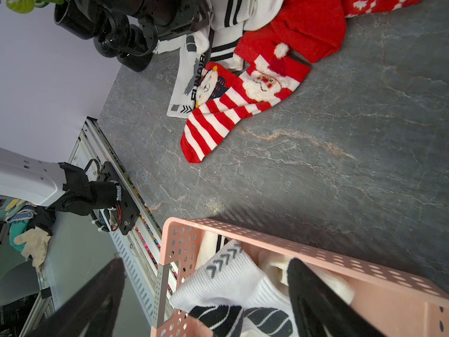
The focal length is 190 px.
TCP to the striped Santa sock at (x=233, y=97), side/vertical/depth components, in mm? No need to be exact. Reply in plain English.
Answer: 45 millimetres right, 41 millimetres up and 253 millimetres forward from the fingertips.
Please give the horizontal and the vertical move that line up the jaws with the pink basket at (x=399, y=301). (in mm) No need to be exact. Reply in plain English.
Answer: Slide 196 millimetres right and 112 millimetres down.
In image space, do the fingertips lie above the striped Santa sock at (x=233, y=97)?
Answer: No.
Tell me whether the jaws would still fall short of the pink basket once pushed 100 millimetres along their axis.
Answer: No.
